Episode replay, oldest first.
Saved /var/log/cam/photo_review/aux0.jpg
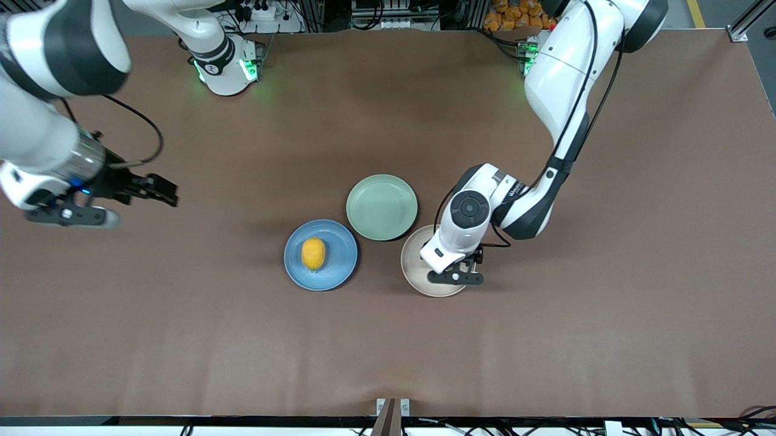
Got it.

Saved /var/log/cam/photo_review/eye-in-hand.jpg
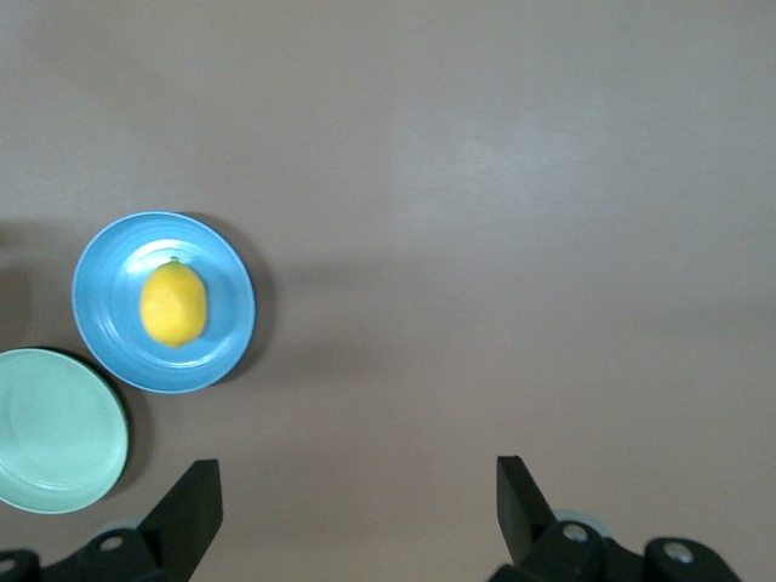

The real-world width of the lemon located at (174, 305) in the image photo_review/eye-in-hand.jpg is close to 72 millimeters.
